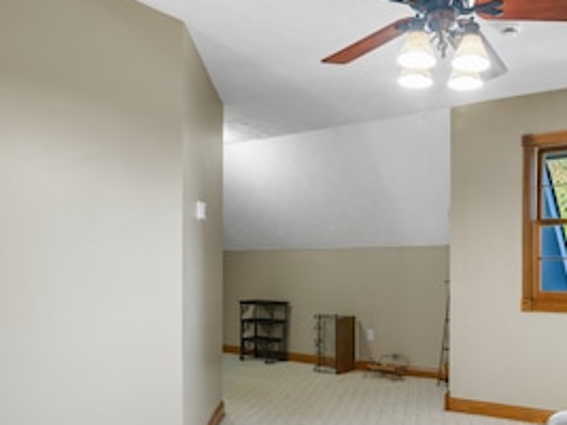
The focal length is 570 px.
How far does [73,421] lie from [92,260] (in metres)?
0.73

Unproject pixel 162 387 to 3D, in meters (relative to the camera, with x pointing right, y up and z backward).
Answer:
(-0.59, -0.92, -3.15)

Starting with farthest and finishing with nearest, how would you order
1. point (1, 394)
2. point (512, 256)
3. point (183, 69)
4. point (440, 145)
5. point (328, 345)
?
point (328, 345)
point (440, 145)
point (512, 256)
point (183, 69)
point (1, 394)

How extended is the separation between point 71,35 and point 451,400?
3.46 m

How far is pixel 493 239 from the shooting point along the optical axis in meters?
4.20

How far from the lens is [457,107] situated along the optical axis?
177 inches

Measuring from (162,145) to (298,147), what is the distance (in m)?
2.84

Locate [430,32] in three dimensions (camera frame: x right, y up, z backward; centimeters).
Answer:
(55, 66, -211)

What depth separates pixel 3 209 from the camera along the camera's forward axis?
106 inches

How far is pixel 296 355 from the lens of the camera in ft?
23.5

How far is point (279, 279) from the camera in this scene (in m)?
7.56

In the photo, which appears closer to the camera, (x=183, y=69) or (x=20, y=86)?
(x=20, y=86)

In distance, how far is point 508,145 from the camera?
419 centimetres

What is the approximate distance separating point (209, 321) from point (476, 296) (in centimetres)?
200

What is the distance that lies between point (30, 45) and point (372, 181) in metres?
3.50

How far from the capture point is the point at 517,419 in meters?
3.90

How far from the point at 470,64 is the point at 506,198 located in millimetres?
2417

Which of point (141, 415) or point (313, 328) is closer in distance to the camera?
point (141, 415)

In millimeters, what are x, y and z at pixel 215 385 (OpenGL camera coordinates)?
(-468, -1315, -4461)

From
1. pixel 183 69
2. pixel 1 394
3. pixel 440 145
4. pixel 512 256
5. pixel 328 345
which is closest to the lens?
pixel 1 394

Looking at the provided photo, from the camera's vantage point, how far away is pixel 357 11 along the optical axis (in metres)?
3.05

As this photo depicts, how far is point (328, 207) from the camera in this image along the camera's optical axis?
21.1ft

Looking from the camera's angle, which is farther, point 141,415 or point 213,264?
point 213,264
